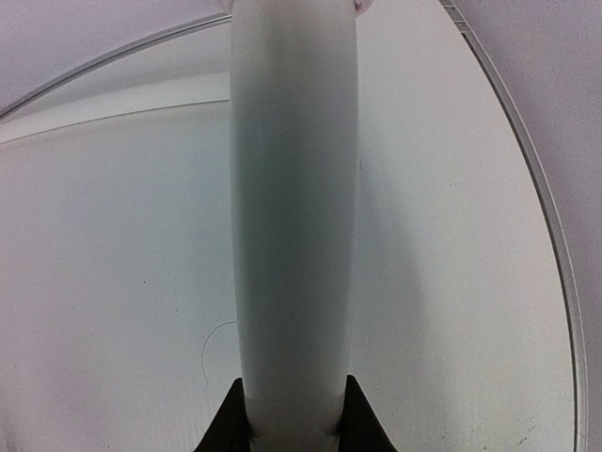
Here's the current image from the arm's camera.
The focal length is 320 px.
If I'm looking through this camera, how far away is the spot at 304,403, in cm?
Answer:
Looking through the camera, the spot at 304,403 is about 6.7 centimetres away.
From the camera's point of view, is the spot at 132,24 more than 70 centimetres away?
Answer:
no
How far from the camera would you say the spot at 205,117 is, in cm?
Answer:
The depth of the spot at 205,117 is 26.0 centimetres.
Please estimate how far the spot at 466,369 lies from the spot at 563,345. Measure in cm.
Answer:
The direct distance between the spot at 466,369 and the spot at 563,345 works out to 8.6 centimetres.
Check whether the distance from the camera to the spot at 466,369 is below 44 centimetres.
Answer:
yes
